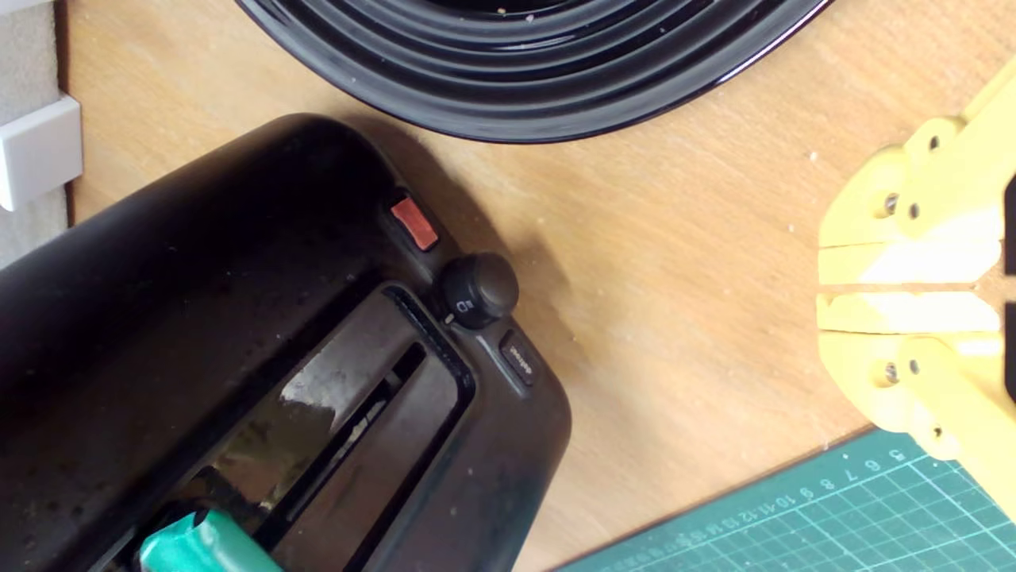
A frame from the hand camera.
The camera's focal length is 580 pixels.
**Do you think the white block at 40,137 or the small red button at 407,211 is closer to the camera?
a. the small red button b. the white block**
a

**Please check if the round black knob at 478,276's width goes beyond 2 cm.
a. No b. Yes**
b

